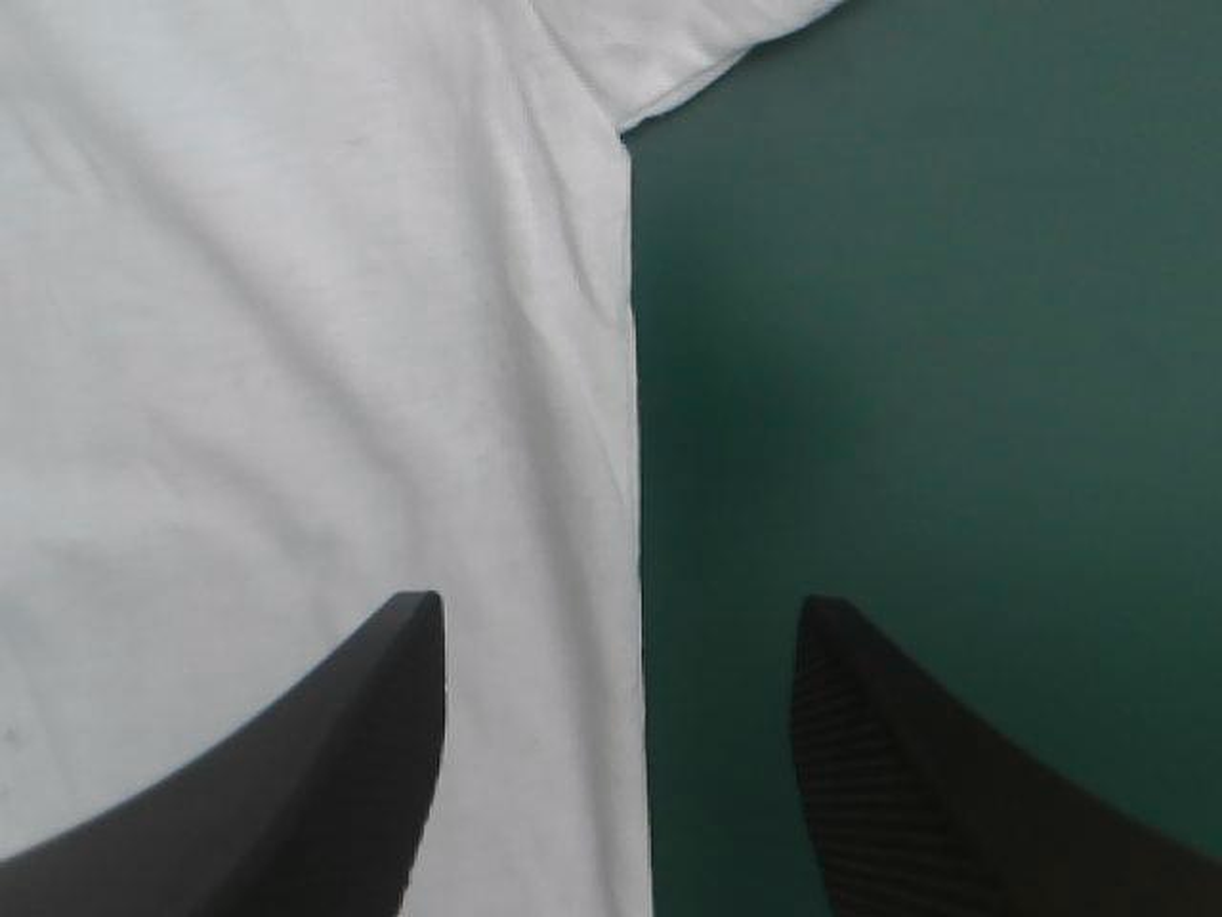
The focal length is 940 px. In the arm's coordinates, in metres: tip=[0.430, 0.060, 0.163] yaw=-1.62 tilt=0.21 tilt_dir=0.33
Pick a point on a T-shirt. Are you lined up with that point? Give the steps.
T-shirt: pixel (319, 371)
Spot straight below the gripper: (643, 499)
Gap right in the picture ≈ -0.068 m
Gap up in the picture ≈ 0.027 m
Picture right, in the arm's axes = (cos(yaw), sin(yaw)) = (cos(-1.62), sin(-1.62)) = (-0.049, -0.999)
Picture up, in the arm's axes = (-sin(yaw), cos(yaw)) = (0.999, -0.049)
Move = gap right * picture right + gap up * picture up = -0.068 * (-0.049, -0.999) + 0.027 * (0.999, -0.049) = (0.030, 0.067) m
New position = tip + move = (0.430, 0.060) + (0.030, 0.067) = (0.460, 0.127) m
Length of the move = sqrt(0.030^2 + 0.067^2) = 0.073 m
Lined up (within 0.02 m)? 0.073 >= 0.02, so no
